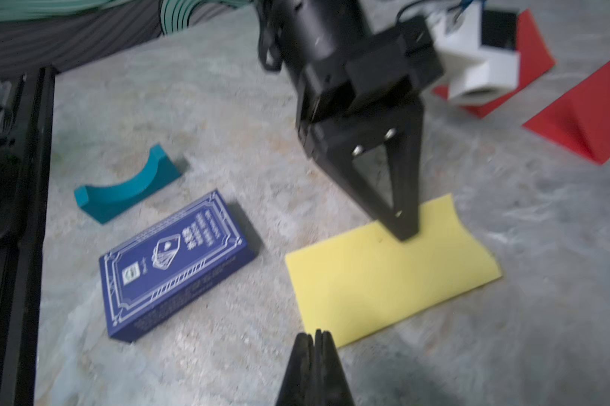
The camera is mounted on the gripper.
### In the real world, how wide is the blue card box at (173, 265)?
6.1cm.

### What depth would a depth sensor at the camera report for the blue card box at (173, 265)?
16.3cm.

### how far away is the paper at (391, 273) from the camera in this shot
15.7cm.

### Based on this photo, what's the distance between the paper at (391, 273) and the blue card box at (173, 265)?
13.9cm.

